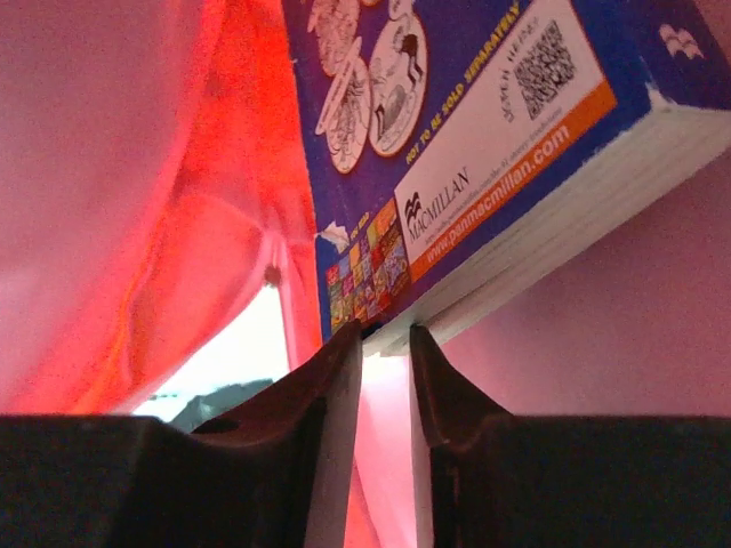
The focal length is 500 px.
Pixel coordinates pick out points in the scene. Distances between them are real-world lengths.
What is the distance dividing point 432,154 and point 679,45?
0.192 ft

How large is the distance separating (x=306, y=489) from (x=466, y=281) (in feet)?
0.214

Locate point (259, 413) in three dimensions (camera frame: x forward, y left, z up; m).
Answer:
(0.081, 0.017, -0.023)

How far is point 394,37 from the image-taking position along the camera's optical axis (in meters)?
0.141

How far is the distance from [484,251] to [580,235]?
0.79 inches

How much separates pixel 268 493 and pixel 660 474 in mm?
37

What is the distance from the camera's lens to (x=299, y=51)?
0.214 meters

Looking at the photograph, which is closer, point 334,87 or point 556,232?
point 556,232

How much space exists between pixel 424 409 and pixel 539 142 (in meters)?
0.052

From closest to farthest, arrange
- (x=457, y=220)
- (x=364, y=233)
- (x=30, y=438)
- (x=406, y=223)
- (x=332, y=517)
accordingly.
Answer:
(x=30, y=438)
(x=332, y=517)
(x=457, y=220)
(x=406, y=223)
(x=364, y=233)

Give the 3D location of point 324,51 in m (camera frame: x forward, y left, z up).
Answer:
(0.190, 0.015, 0.085)

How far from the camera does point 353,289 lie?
157 mm

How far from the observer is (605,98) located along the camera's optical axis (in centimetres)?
7.5

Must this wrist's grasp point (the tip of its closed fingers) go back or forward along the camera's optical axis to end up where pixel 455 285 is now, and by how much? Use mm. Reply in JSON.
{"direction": "back", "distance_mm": 31}

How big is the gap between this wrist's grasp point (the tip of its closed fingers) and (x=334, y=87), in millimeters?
92

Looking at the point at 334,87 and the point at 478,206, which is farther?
the point at 334,87

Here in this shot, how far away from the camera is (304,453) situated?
6.6cm

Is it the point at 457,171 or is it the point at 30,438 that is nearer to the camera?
the point at 30,438

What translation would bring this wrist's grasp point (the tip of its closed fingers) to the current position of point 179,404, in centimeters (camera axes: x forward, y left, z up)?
(21.7, 13.9, -7.6)

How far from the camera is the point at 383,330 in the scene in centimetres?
14.0

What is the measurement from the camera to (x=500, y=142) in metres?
0.098

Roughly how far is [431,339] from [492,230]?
3.7 centimetres

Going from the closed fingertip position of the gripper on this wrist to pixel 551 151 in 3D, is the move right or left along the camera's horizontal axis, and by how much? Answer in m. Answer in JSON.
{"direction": "right", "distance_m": 0.027}

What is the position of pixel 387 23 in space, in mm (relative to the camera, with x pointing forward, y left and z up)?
(146, -7, 74)

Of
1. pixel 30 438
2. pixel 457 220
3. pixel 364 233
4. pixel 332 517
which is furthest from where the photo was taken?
pixel 364 233

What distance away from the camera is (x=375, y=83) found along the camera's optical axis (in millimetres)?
151

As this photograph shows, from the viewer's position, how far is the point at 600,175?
0.267 feet
